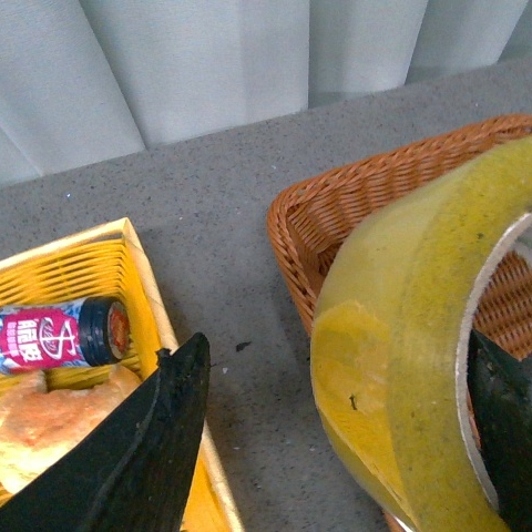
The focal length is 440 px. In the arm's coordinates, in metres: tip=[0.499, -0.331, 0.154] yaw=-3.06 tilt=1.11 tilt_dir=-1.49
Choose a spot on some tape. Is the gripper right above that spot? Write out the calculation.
Tape: at (408, 276)
Going straight down, the gripper lands at: (333, 352)
Offset right in the picture ≈ 0.012 m
Offset up in the picture ≈ 0.004 m
Picture right, in the arm's axes = (cos(yaw), sin(yaw)) = (cos(-3.06), sin(-3.06)) = (-0.997, -0.082)
Picture up, in the arm's axes = (-sin(yaw), cos(yaw)) = (0.082, -0.997)
Move = offset right · picture right + offset up · picture up = 0.012 · (-0.997, -0.082) + 0.004 · (0.082, -0.997) = (-0.012, -0.005) m
Goal = tip + move = (0.499, -0.331) + (-0.012, -0.005) = (0.487, -0.336) m
Length of the move = √((-0.012)² + (-0.005)²) = 0.013 m
Lined up (within 0.02 m)? 0.013 < 0.02, so yes
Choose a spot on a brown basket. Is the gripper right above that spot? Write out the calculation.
Brown basket: at (313, 216)
Going straight down, the gripper lands at: (333, 352)
Offset right in the picture ≈ 0.009 m, after correcting for the viewing angle (in raw pixels, the point is left of the landing spot)
Offset up in the picture ≈ 0.178 m
Picture right, in the arm's axes = (cos(yaw), sin(yaw)) = (cos(-3.06), sin(-3.06)) = (-0.997, -0.082)
Picture up, in the arm's axes = (-sin(yaw), cos(yaw)) = (0.082, -0.997)
Move = offset right · picture right + offset up · picture up = 0.009 · (-0.997, -0.082) + 0.178 · (0.082, -0.997) = (0.006, -0.178) m
Goal = tip + move = (0.499, -0.331) + (0.006, -0.178) = (0.505, -0.509) m
Length of the move = √(0.006² + (-0.178)²) = 0.178 m
Lined up (within 0.02 m)? 0.178 ≥ 0.02, so no
